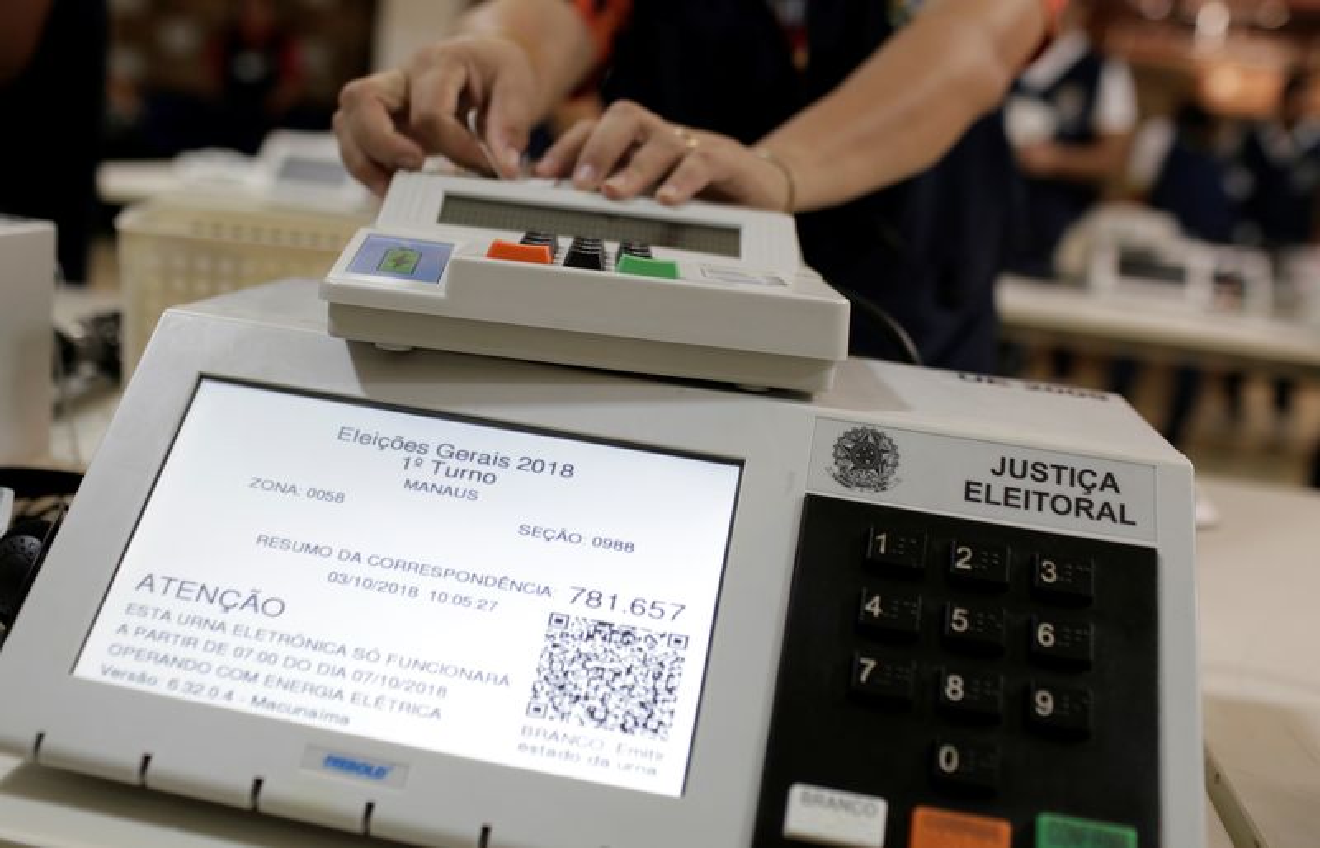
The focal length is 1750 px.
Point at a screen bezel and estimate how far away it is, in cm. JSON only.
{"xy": [439, 418], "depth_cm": 61.5}
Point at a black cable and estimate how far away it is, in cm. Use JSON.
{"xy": [883, 324], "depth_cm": 76.6}
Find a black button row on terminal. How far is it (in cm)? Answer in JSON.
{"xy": [972, 695], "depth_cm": 56.4}
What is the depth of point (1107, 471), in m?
0.601
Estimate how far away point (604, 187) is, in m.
0.713
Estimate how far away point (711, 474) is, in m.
0.601
